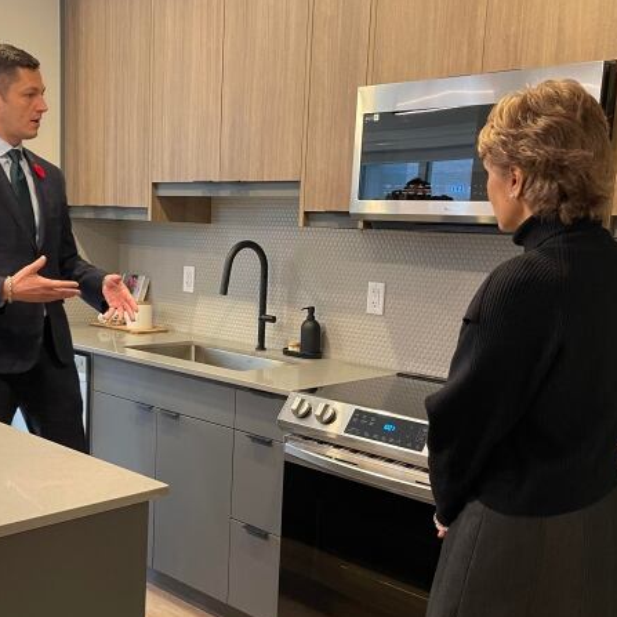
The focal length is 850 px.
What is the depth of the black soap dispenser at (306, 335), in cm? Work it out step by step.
Edges: (306, 306), (306, 359)
True size ≈ 19.8 cm
Size in the image = 359 - 306 = 53 px
Depth = focal length · true size / size in the image = 850 · 19.8 / 53 = 317.5 cm
